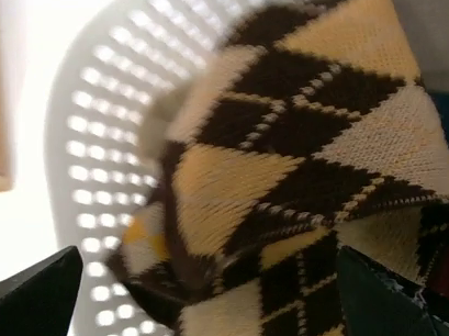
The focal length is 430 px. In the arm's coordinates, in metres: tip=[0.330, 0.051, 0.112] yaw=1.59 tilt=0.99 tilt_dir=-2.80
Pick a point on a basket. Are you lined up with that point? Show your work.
Basket: pixel (156, 35)
Spot straight below the gripper: (207, 254)
Offset right in the image: about -0.041 m
Offset up in the image: about 0.096 m
Image right, in the arm's axes = (cos(yaw), sin(yaw)) = (cos(1.59), sin(1.59)) = (-0.019, 1.000)
Image up, in the arm's axes = (-sin(yaw), cos(yaw)) = (-1.000, -0.019)
Move = offset right * image right + offset up * image up = -0.041 * (-0.019, 1.000) + 0.096 * (-1.000, -0.019) = (-0.095, -0.043) m
Goal = tip + move = (0.330, 0.051) + (-0.095, -0.043) = (0.235, 0.008) m
Distance to move = sqrt((-0.095)^2 + (-0.043)^2) = 0.104 m
Lined up (within 0.02 m)? 0.104 >= 0.02, so no
